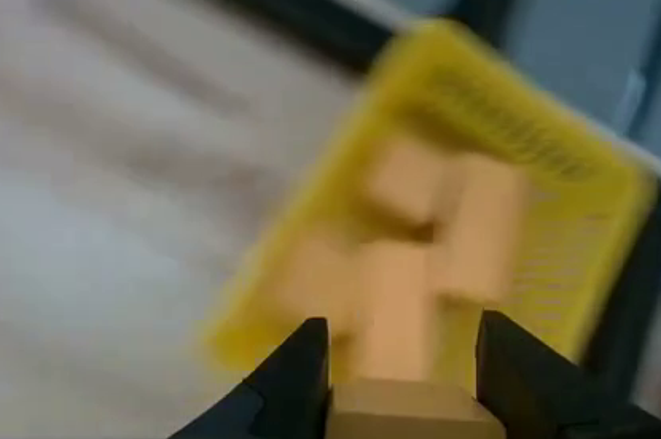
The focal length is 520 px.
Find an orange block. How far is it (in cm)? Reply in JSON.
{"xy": [481, 225], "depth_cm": 20.5}
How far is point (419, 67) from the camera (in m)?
0.19
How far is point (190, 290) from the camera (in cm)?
21.0
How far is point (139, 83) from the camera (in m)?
0.22
